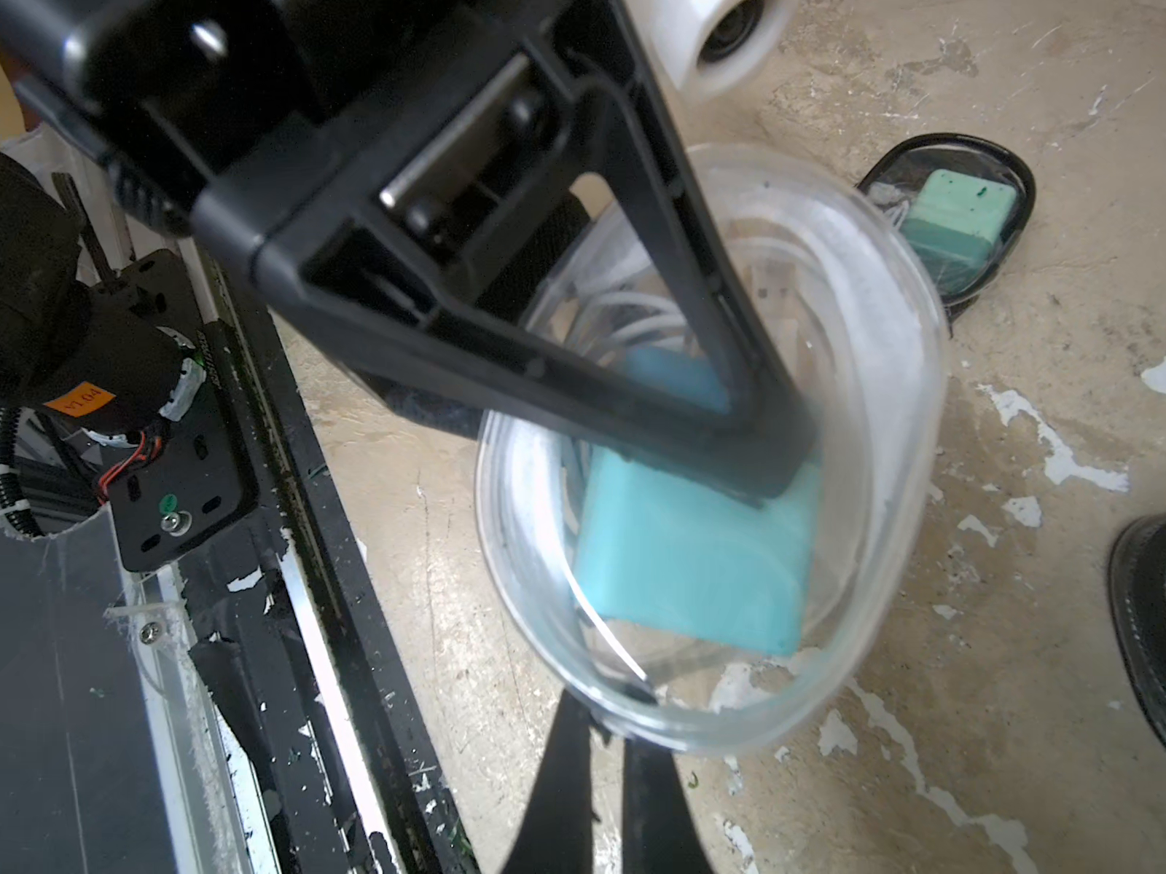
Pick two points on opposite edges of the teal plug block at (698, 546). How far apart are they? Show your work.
Physical span ~ 4.0 cm
Edge pixels: (579, 531), (811, 561)
Span in the image = sqrt((811 - 579)**2 + (561 - 531)**2) = 234 px
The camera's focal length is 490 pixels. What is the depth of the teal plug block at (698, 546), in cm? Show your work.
Distance = focal length * physical span / span in the image = 490 * 4.0 / 234 = 8.4 cm
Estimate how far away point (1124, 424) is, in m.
0.23
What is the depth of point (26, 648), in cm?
25.5
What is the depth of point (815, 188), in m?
0.10
